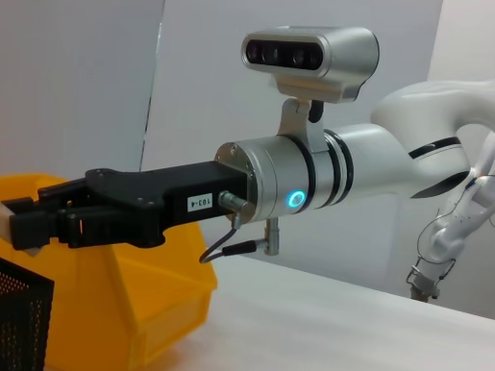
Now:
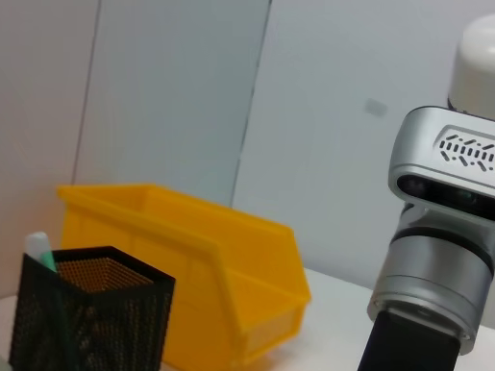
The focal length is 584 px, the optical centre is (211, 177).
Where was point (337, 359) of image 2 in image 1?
[248, 345]
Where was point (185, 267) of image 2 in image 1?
[74, 264]
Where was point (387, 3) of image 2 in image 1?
out of view
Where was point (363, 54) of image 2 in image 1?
[264, 27]
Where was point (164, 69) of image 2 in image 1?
[50, 46]
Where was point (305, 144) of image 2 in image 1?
[210, 123]
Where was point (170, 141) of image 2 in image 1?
[63, 125]
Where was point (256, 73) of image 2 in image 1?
[156, 49]
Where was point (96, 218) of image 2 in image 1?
out of view
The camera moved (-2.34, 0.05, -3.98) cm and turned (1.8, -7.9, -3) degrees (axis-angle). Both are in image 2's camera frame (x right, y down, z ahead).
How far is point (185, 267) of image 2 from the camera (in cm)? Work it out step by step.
Same point in image 1: (74, 264)
Lens distortion: small
With the camera's turn undone = (74, 264) rotated by (-1.8, 7.9, 3) degrees = (152, 276)
Shift in x = 152 - 185 = -33 px
Pixels from centre = 152 - 211 = -59 px
Depth = (focal length * move right - pixels from centre * move ahead) / shift = (584 * (-2.34) - (-59) * (-3.98)) / (-33) = (-1366.56 - 234.82) / (-33) = -1601.38 / (-33) = 48.5 cm
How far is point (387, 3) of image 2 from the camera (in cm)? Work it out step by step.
Same point in image 1: out of view, so can't triangulate
Depth ~ 88.5 cm
